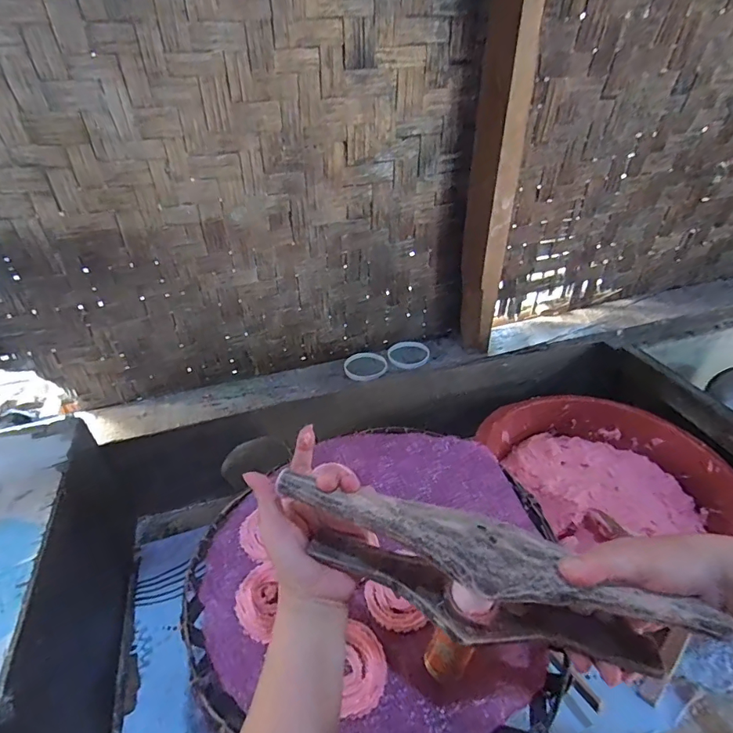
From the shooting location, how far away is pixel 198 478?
0.781 meters

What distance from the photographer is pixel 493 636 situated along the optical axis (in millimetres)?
319

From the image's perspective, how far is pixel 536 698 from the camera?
365 millimetres

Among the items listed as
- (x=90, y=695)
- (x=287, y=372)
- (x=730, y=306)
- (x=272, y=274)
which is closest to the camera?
(x=90, y=695)

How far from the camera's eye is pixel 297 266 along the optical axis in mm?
808

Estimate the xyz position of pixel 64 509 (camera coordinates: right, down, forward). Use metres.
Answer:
(-0.359, 0.170, 0.534)

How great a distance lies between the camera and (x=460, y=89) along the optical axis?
27.95 inches

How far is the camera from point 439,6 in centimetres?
63.4

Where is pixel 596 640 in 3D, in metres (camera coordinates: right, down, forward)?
(0.166, 0.198, 0.324)

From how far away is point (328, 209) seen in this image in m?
0.757

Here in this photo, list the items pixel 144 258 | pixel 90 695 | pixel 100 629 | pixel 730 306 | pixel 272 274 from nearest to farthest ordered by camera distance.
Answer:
pixel 90 695
pixel 100 629
pixel 144 258
pixel 272 274
pixel 730 306

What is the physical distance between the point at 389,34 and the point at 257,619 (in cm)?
75.4

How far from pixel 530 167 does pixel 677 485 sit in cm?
61.2

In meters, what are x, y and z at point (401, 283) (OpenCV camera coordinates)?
(0.070, -0.167, 0.905)

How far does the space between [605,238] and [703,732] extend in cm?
88.3

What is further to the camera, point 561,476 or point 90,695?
point 561,476

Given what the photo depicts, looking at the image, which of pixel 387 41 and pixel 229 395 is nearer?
pixel 387 41

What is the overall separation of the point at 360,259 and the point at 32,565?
645mm

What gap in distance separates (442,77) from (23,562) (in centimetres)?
83.1

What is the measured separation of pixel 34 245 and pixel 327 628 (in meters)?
0.683

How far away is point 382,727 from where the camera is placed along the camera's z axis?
0.360 metres

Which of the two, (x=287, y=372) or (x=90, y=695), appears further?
(x=287, y=372)

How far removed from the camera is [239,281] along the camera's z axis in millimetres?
792
